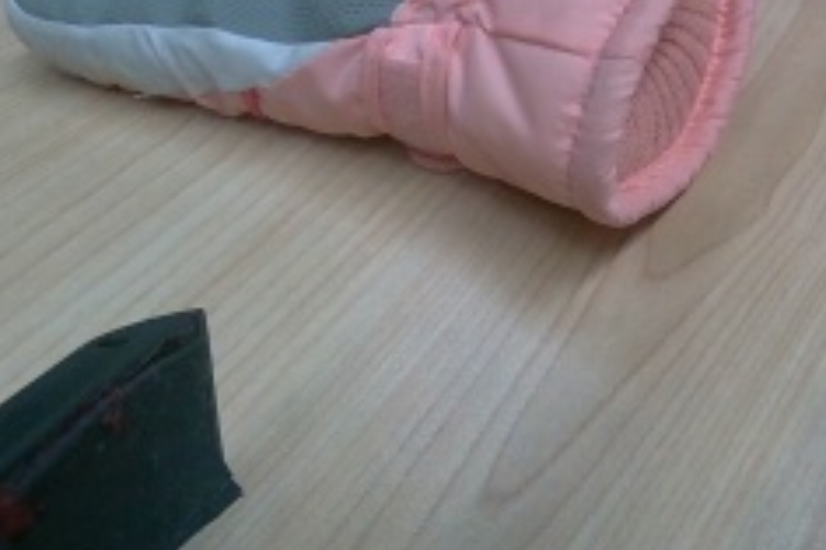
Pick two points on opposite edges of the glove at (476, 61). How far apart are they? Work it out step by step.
Real span ≈ 18.1 cm
Endpoints: (50, 61), (743, 61)
Apparent span = 743 − 50 = 693 px
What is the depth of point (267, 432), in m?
0.140
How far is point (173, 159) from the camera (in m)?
0.190
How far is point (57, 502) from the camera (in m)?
0.061
